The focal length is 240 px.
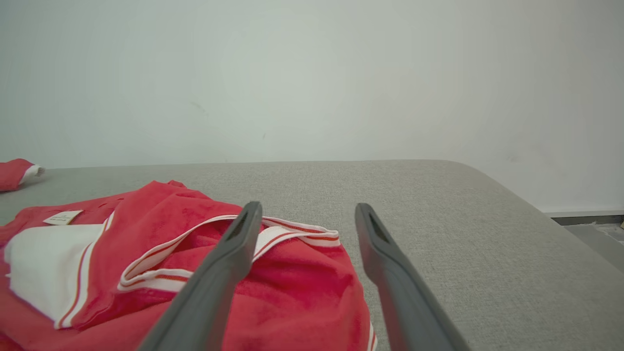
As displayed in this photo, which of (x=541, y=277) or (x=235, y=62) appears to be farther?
(x=235, y=62)

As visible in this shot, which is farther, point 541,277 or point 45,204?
point 45,204

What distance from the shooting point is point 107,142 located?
66.0 centimetres

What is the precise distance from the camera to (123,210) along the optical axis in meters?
0.225

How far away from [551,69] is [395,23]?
453 mm

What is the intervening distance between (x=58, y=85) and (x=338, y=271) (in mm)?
860

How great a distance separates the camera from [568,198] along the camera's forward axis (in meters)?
0.797

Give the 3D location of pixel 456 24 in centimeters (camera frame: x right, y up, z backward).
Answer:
(34.8, 35.9, -54.8)

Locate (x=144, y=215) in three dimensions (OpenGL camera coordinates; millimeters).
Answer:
(-157, -39, -223)

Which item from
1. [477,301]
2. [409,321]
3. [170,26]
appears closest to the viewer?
[409,321]

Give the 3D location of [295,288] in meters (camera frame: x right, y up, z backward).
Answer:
(-0.010, -0.078, -0.163)

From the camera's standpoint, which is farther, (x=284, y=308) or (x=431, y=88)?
(x=431, y=88)

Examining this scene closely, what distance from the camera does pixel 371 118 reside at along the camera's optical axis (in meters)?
0.643

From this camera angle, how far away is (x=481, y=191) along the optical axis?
14.75 inches

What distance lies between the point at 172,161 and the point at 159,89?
20.1 cm

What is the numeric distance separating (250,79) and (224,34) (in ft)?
0.366

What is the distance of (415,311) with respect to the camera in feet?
0.202

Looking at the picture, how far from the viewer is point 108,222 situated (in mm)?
215

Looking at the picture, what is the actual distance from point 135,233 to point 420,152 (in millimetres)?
694

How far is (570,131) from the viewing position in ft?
2.211

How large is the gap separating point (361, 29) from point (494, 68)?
361 millimetres

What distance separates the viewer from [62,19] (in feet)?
1.702

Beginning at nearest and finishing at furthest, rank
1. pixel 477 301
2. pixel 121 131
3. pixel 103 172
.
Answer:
pixel 477 301 → pixel 103 172 → pixel 121 131
